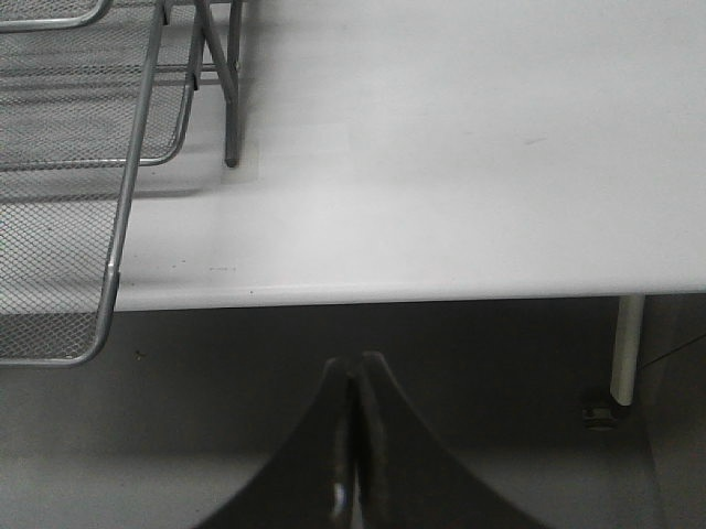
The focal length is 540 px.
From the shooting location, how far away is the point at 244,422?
1.084 metres

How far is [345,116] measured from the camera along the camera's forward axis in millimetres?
457

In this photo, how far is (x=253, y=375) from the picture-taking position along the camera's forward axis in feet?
3.653

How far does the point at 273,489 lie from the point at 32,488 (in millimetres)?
1258

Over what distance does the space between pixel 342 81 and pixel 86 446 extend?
97.5 centimetres

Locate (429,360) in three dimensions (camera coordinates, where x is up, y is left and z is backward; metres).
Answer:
(-0.221, -0.162, -1.099)

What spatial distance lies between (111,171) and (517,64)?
0.352m

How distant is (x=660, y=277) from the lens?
382mm

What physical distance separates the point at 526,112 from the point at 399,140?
0.106 meters

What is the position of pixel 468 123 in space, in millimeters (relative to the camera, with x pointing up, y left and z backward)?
(104, -97, -445)

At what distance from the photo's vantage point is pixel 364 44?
0.488m

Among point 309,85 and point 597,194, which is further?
point 309,85

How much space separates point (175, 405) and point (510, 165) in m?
0.915

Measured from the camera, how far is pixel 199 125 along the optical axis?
18.22 inches

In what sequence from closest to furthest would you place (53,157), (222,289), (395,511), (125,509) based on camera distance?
(395,511)
(222,289)
(53,157)
(125,509)

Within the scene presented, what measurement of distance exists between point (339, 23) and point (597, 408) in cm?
88.3

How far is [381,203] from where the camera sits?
42.0cm

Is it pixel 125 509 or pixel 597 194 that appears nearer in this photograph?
pixel 597 194

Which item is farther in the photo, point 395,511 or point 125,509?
point 125,509

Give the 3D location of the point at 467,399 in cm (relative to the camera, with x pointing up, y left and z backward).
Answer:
(-29.0, -23.1, -107.0)

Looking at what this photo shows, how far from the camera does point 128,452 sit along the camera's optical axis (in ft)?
3.558

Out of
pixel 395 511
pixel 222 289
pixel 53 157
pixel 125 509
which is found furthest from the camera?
pixel 125 509

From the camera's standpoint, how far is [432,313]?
112.2cm
